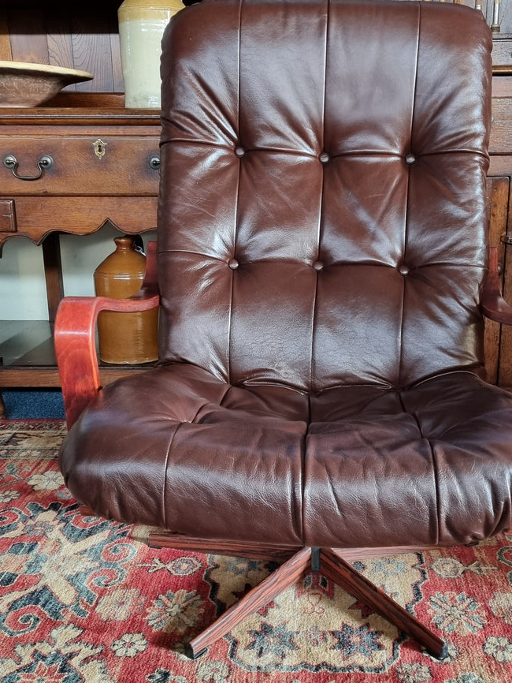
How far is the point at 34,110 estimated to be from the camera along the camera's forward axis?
83.0 inches

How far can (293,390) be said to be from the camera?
1.49 meters

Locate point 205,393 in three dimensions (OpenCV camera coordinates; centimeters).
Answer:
(-9, 9, 138)

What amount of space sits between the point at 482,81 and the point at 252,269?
0.57 metres

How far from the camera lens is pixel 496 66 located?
2.00 m

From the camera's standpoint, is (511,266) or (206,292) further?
(511,266)

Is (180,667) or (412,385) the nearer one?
(180,667)

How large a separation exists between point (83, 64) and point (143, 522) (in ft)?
6.22

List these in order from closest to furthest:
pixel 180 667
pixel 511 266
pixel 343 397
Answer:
pixel 180 667, pixel 343 397, pixel 511 266

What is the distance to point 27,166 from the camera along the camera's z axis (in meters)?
2.12

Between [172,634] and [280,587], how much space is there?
0.19 meters

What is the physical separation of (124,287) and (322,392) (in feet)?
3.31

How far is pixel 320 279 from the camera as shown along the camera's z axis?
5.09 ft

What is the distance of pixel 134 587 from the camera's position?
54.9 inches

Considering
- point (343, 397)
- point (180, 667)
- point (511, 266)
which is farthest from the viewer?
point (511, 266)

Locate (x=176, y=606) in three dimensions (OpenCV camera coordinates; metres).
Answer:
(-0.13, 0.44, 1.33)

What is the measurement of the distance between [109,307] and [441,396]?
22.4 inches

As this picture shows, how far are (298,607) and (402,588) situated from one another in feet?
0.64

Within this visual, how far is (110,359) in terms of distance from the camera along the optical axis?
7.71ft

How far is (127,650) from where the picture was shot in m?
1.22

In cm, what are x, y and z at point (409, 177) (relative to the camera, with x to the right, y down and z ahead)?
(30, -32, 157)

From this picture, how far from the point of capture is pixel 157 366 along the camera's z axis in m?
1.51

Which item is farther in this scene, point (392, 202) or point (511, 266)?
point (511, 266)
